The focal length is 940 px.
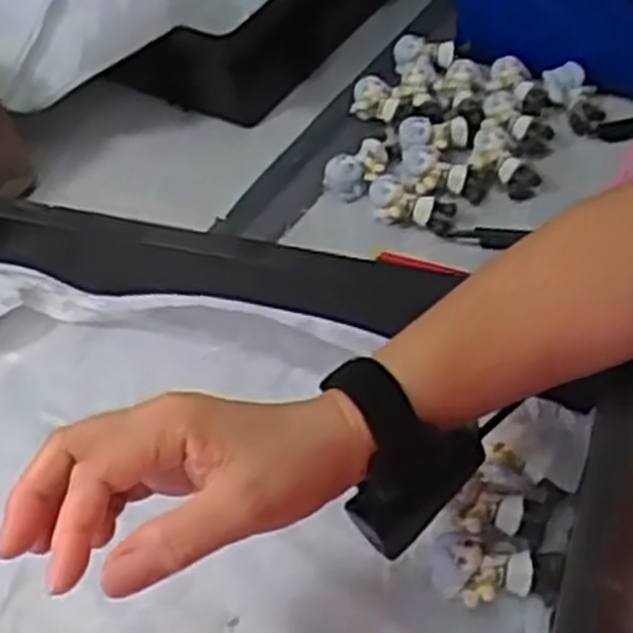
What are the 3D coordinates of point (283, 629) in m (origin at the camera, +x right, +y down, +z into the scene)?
(-0.016, 0.154, 0.467)

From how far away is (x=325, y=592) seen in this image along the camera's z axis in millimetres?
476

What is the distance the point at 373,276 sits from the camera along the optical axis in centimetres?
50.0

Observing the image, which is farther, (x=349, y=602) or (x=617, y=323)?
(x=349, y=602)

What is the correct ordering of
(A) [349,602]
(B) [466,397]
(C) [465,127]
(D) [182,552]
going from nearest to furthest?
(D) [182,552]
(B) [466,397]
(A) [349,602]
(C) [465,127]

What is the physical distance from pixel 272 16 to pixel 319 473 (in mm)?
374

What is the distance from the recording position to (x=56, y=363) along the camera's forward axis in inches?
23.51

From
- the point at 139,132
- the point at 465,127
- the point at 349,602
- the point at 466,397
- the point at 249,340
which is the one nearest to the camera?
the point at 466,397

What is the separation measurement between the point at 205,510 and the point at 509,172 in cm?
34.8

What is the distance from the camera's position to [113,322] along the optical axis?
595mm

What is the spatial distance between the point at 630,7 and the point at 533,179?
4.80 inches

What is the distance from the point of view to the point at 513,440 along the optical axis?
0.496 meters

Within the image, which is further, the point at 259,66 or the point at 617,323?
the point at 259,66

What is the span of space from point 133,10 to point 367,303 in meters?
0.272

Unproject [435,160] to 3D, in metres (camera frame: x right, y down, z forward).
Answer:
(0.078, -0.103, 0.619)

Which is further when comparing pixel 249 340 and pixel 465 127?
pixel 465 127

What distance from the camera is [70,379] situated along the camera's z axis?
0.588m

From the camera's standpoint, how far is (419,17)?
2.417 feet

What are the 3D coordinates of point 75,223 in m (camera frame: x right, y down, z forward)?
(-0.141, -0.054, 0.561)

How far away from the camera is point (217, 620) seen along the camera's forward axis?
1.562 ft

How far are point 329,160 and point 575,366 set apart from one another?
0.286m

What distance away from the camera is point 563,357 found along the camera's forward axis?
0.406 meters

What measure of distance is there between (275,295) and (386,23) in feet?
0.961
